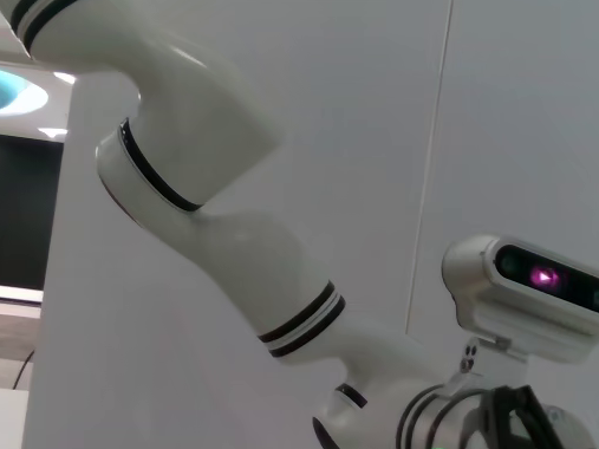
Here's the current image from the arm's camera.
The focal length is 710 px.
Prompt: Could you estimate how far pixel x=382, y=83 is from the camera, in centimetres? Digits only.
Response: 68.7

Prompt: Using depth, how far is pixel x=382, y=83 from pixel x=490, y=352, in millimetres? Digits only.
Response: 388

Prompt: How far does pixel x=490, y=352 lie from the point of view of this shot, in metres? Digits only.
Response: 0.355

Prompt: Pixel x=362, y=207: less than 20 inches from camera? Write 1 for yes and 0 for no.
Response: 0

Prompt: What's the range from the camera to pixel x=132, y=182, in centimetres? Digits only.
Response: 36.4

